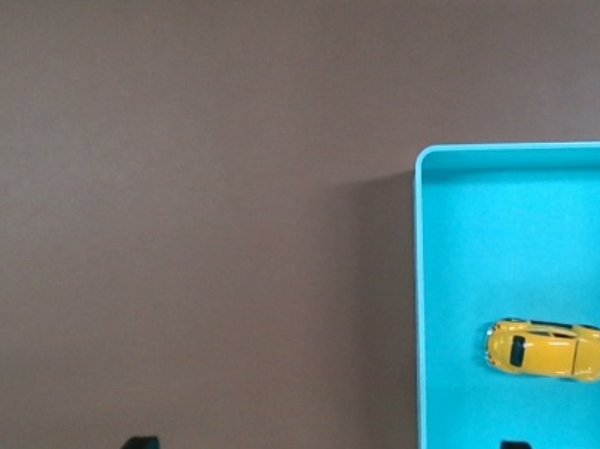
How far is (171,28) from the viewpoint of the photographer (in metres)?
0.517

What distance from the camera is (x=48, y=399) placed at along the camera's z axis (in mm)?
534

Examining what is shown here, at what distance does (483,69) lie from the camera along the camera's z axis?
49.5 cm

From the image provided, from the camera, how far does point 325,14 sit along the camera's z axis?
1.658ft

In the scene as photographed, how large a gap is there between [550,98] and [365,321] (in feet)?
0.845

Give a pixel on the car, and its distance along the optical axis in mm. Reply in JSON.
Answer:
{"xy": [547, 350], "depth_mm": 465}

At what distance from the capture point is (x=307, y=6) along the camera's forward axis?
1.661 ft

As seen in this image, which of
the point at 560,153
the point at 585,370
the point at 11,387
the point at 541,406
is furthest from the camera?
the point at 11,387

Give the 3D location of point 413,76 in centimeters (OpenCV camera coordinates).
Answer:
(9.9, -13.0, 50.0)

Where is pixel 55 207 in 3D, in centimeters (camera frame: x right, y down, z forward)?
(-21.0, -1.4, 52.9)

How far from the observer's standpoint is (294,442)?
0.516m

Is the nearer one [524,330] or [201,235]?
[524,330]

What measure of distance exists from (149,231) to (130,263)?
3.4 cm

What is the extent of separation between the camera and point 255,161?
20.21 inches

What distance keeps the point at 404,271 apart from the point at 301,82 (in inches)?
7.41

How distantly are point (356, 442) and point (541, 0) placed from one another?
42.7 cm

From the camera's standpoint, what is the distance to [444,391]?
0.506 metres

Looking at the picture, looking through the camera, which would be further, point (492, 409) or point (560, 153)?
point (492, 409)
